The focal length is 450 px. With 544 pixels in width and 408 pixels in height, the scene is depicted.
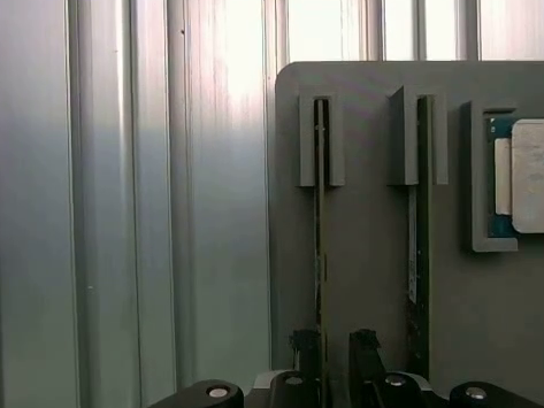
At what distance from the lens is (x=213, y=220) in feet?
0.61

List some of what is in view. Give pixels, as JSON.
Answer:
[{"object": "ram", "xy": [322, 221]}]

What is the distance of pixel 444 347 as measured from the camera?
0.584ft

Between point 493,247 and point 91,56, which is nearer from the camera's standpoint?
point 493,247

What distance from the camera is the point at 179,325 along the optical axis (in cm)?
19.1

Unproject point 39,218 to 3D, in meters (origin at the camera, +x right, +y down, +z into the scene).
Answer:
(-0.094, 0.006, 0.190)

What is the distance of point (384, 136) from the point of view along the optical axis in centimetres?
17.6

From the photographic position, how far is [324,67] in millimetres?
178

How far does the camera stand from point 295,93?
0.585 ft

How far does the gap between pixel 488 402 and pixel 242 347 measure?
0.11 m

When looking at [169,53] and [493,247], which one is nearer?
[493,247]

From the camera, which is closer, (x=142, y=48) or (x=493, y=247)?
(x=493, y=247)

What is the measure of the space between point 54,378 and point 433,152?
17.4 cm

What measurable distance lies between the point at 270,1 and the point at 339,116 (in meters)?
0.07

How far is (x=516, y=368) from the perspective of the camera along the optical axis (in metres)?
0.18

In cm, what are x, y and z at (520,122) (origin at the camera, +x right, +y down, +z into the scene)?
(9.2, -3.0, 16.0)

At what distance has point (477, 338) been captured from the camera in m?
0.18

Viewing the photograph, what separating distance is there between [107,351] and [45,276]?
4.0 cm
